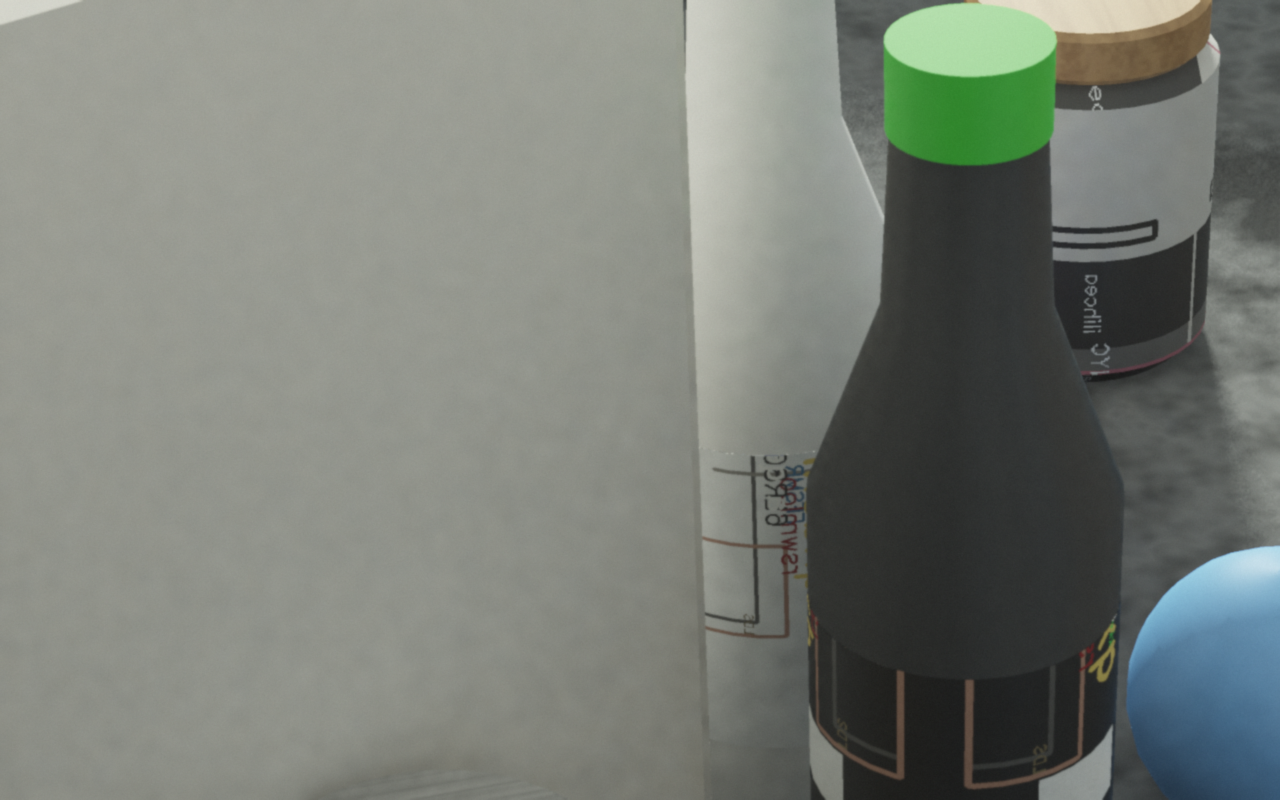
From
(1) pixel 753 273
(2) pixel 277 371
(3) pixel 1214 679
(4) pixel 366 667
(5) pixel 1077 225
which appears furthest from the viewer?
(5) pixel 1077 225

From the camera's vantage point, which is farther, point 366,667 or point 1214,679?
point 1214,679

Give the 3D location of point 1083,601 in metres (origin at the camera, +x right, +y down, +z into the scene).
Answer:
(0.082, 0.037, 0.618)

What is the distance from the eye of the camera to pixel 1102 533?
61.5 cm

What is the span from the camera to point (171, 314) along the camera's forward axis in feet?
1.794

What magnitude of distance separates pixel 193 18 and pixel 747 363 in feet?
0.604

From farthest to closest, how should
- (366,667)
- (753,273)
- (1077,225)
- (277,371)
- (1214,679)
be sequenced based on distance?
(1077,225), (1214,679), (753,273), (366,667), (277,371)

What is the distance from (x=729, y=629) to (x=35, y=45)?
0.251 metres

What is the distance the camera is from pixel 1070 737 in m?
0.632

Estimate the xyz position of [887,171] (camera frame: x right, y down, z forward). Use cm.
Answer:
(4.4, -4.1, 59.5)

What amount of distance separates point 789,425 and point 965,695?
0.086m

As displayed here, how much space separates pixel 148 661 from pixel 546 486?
0.269 ft

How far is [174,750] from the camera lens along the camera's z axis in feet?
1.921

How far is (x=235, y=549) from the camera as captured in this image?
57.5cm

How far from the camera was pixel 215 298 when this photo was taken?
0.550 metres

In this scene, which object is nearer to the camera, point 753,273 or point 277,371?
point 277,371

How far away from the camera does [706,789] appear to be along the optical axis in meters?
0.674

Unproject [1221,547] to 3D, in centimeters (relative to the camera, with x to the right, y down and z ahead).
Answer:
(14.9, 3.8, 85.7)

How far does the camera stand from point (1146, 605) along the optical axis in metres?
0.836

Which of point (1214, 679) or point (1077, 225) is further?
point (1077, 225)

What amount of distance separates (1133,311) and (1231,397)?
3.7cm

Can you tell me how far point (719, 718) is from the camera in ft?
2.379

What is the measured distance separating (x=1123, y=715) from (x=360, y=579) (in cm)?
26.5
